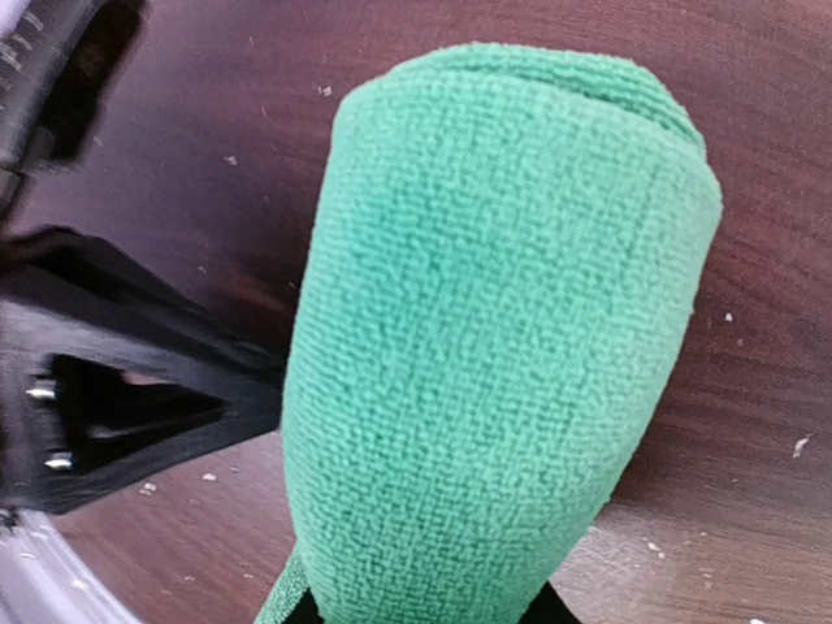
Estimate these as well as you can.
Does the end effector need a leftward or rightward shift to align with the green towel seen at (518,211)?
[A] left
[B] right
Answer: B
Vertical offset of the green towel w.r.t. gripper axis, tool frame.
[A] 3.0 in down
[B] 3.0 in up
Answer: B
